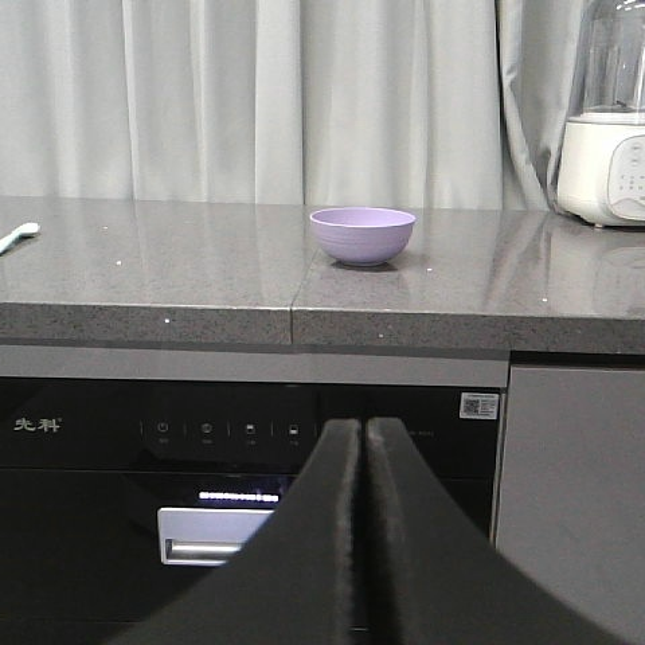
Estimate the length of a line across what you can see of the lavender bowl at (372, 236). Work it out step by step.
Actual size: about 11.4 cm
Edges: (316, 236), (409, 236)
Size in pixels = 409 - 316 = 93 px
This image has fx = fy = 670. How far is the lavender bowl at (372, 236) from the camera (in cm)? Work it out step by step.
Distance from the camera = focal length * actual size / size in pixels = 670 * 11.4 / 93 = 82.1 cm
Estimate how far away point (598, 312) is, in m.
0.69
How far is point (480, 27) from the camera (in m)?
1.20
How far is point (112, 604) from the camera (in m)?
0.81
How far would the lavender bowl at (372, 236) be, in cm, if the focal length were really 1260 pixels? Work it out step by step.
Distance from the camera = focal length * actual size / size in pixels = 1260 * 11.4 / 93 = 154.5 cm
